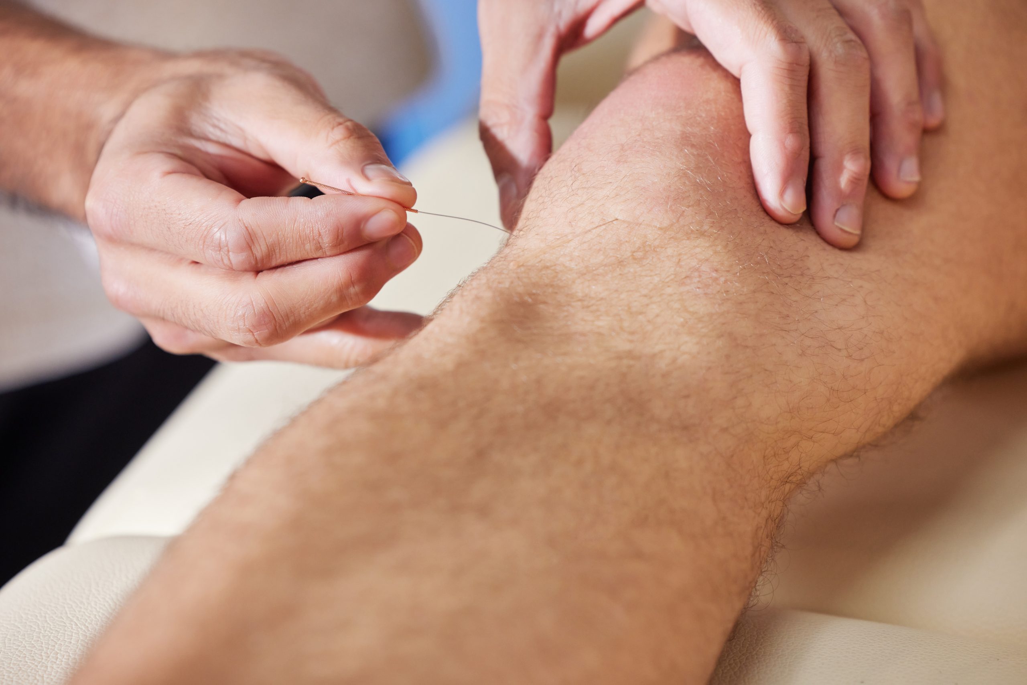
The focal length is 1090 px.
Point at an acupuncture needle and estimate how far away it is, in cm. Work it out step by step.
Position in the image: (407, 209)
Opposite edges: (300, 180), (507, 231)
Apparent size = √((507 - 300)² + (231 - 180)²) = 213 px
Real size ≈ 5.9 cm
Distance from the camera = focal length · real size / apparent size = 1090 · 5.9 / 213 = 30.2 cm
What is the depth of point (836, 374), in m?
0.266
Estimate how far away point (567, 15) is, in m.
0.357
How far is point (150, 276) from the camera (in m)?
0.316
